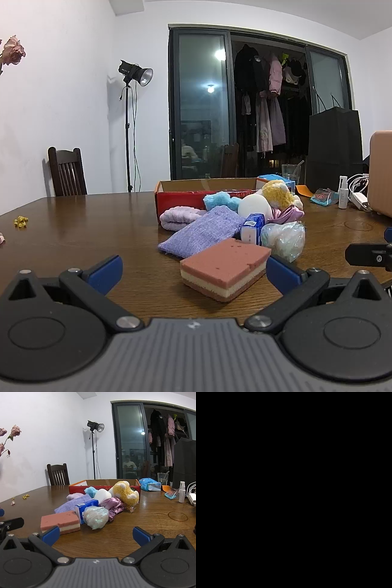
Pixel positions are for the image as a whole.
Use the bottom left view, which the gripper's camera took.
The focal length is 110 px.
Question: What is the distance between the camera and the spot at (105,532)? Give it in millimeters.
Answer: Its depth is about 258 millimeters.

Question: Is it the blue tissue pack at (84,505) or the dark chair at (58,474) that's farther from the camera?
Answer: The dark chair is further.

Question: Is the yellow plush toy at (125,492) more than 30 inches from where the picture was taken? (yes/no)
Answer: No.

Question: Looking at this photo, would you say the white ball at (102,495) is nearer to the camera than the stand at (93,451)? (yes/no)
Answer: Yes.

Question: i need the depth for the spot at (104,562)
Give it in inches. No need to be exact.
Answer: Around 2 inches.

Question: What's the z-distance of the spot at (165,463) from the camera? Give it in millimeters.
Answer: The depth is 2833 millimeters.

